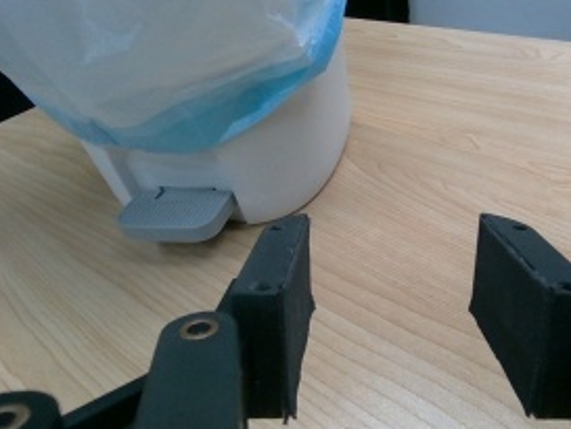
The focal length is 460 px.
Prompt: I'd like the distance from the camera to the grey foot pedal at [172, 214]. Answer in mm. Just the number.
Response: 269

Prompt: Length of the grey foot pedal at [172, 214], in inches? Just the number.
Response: 2.7

